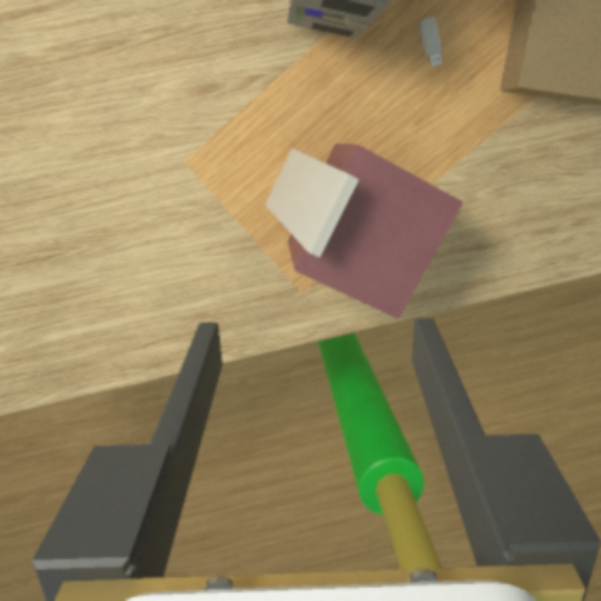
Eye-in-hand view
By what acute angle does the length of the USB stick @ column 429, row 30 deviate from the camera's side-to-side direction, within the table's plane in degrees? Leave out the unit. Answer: 72
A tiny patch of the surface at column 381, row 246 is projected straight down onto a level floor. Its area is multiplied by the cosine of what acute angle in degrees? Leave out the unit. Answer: 0
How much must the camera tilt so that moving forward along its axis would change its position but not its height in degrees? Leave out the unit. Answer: 73
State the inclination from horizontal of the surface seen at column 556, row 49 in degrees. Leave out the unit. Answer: 0
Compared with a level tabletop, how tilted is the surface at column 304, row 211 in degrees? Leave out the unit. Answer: 79
